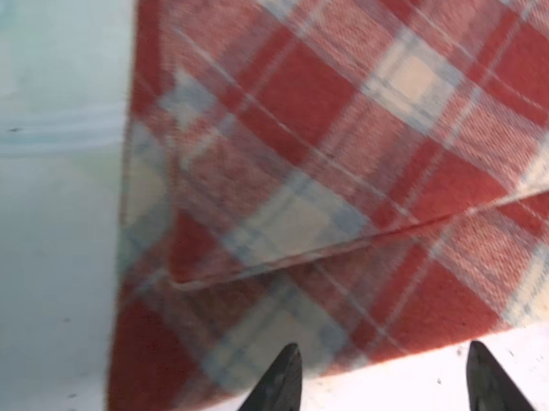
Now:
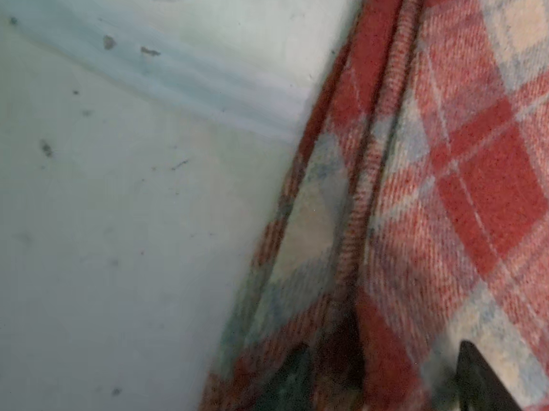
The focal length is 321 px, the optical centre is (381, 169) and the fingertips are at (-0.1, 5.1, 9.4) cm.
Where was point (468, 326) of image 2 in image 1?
[281, 201]
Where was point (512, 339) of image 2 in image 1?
[325, 197]
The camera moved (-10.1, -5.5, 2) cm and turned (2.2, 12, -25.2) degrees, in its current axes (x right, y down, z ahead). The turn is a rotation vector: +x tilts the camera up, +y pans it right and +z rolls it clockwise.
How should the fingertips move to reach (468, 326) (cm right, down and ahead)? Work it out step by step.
Same point in image 1: (281, 201)
Lens distortion: small
Without the rotation = (281, 201) rotated by (-2.2, -12, 25.2) degrees = (195, 151)
Shift in x = 195 - 468 = -273 px
Pixels from centre = 195 - 381 = -186 px
Depth = (focal length * move right - pixels from centre * move ahead) / shift = (321 * (-10.1) - (-186) * 2) / (-273) = (-3242.1 - (-372)) / (-273) = -2870.1 / (-273) = 10.5 cm
Right of the camera ≈ 2.9 cm
Down from the camera ≈ 4.8 cm
From the fingertips = (right, down, depth) - fingertips = (2.9, 4.8, 10.5) - (-0.1, 5.1, 9.4) = (3.0, -0.3, 1.1) cm
Between the fingers? maybe
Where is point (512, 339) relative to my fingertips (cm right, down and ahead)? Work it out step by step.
Same point in image 1: (325, 197)
Lens distortion: small
Without the rotation = (325, 197) rotated by (-2.2, -12, 25.2) degrees = (244, 168)
Shift in x = 244 - 512 = -268 px
Pixels from centre = 244 - 381 = -137 px
Depth = (focal length * move right - pixels from centre * move ahead) / shift = (321 * (-10.1) - (-137) * 2) / (-268) = (-3242.1 - (-274)) / (-268) = -2968.1 / (-268) = 11.1 cm
Right of the camera ≈ 4.5 cm
Down from the camera ≈ 5.5 cm
From the fingertips = (right, down, depth) - fingertips = (4.5, 5.5, 11.1) - (-0.1, 5.1, 9.4) = (4.6, 0.4, 1.7) cm
Between the fingers? maybe
